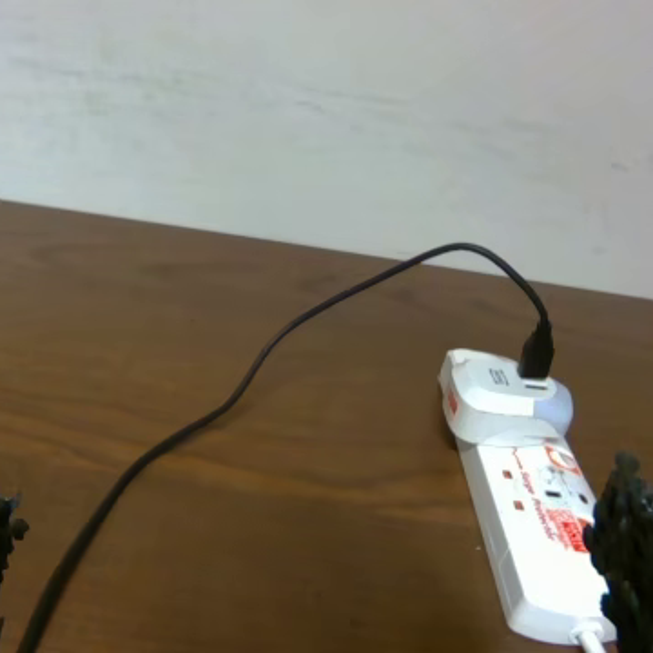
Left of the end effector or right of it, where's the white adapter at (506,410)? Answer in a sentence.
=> Relative to the end effector, the white adapter at (506,410) falls on the right.
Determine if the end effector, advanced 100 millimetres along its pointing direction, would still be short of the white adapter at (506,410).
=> Yes.
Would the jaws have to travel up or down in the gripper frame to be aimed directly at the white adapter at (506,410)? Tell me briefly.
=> It's down.
